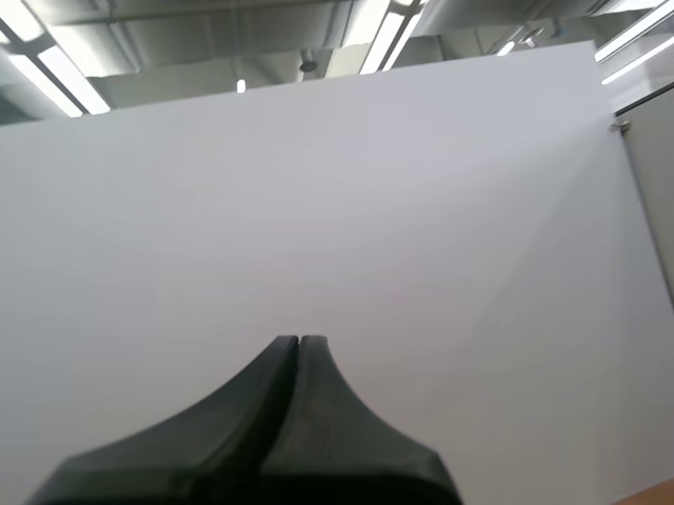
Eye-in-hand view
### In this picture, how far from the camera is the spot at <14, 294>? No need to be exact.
54cm

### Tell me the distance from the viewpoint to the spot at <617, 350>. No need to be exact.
70cm

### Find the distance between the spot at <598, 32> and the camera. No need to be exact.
261cm

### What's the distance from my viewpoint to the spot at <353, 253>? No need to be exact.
62cm

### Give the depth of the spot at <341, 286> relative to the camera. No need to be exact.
62cm

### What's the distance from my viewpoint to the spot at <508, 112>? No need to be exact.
69cm

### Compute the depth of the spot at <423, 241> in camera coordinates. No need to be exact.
64cm

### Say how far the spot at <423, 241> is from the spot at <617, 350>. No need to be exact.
39cm

